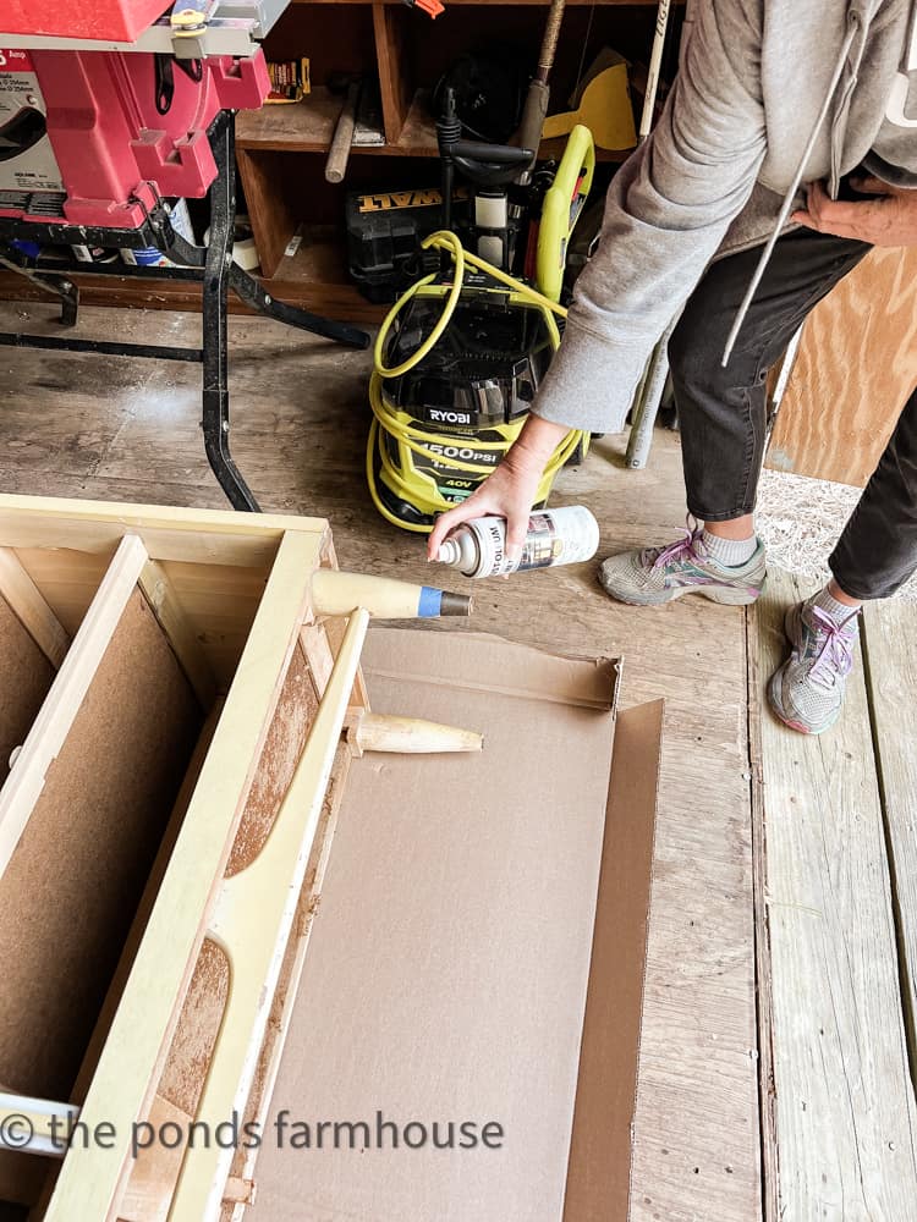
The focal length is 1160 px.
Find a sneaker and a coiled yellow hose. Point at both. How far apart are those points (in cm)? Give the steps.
Sneaker: at (681, 573), depth ≈ 177.4 cm
Coiled yellow hose: at (415, 359), depth ≈ 169.9 cm
Offset across the image ≈ 51.2 cm
Depth offset = 177.4 − 169.9 = 7.5 cm
Total distance = √(offset across the image² + depth offset²) = √(51.2² + 7.5²) = 51.7 cm
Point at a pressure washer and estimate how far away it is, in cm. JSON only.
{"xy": [476, 331], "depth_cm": 177.2}
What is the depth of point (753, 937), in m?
1.499
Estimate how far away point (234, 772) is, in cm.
105.8
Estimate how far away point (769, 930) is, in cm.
150.5
